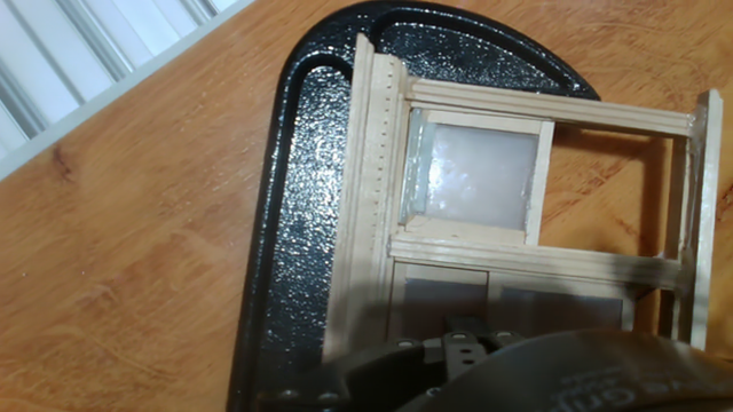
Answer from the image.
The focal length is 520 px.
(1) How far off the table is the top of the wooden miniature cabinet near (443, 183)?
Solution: It reaches 45 mm.
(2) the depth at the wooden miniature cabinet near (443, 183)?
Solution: It's about 214 mm away.
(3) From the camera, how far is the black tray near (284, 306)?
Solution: I'd estimate 220 mm.
